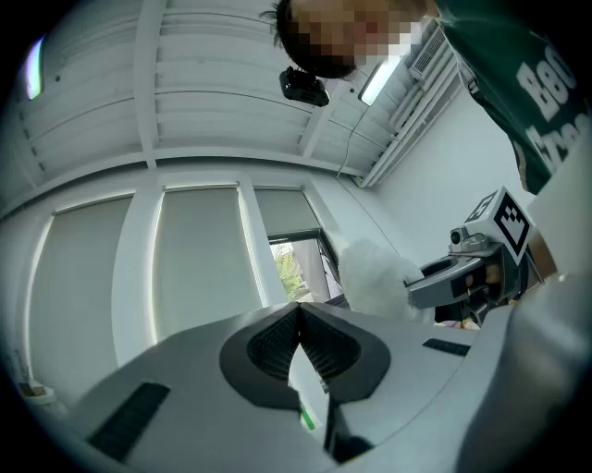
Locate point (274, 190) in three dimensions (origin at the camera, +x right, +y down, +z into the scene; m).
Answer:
(-0.270, -0.548, 1.586)

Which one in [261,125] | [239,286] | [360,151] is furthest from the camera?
[360,151]

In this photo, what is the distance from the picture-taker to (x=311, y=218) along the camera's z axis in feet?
5.123

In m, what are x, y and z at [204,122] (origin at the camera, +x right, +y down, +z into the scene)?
(-0.842, -1.051, 0.921)

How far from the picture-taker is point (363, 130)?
1.561 metres

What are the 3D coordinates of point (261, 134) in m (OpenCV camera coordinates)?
(-0.379, -1.090, 1.259)

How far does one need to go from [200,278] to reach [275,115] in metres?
1.611

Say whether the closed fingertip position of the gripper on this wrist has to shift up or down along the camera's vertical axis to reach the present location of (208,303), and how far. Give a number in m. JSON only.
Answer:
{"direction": "down", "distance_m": 0.384}

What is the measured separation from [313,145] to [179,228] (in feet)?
5.163

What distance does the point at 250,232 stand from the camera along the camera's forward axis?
1045mm

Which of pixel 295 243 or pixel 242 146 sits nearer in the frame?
pixel 242 146

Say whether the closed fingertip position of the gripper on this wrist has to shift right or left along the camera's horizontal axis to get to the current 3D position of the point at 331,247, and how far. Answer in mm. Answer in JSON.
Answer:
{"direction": "right", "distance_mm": 361}

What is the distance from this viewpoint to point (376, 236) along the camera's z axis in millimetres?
1537

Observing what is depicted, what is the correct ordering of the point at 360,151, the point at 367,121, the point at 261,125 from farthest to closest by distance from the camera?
1. the point at 360,151
2. the point at 367,121
3. the point at 261,125

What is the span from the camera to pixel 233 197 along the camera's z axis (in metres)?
1.284

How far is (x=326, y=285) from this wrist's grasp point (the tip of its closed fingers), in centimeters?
154.7

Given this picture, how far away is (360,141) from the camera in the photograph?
1709 mm

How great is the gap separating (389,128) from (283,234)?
7.461ft

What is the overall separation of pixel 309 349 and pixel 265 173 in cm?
158.0

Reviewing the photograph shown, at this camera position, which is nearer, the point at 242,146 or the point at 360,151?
the point at 242,146

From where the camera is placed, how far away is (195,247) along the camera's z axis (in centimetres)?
92.5

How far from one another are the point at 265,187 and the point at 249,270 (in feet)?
3.259

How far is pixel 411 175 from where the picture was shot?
5.867 ft

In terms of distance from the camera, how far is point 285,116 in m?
1.178

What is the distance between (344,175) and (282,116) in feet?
4.619

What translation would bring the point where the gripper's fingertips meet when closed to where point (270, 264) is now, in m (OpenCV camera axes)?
(-0.181, 0.126, 0.779)

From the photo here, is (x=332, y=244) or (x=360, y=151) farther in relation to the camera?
(x=360, y=151)
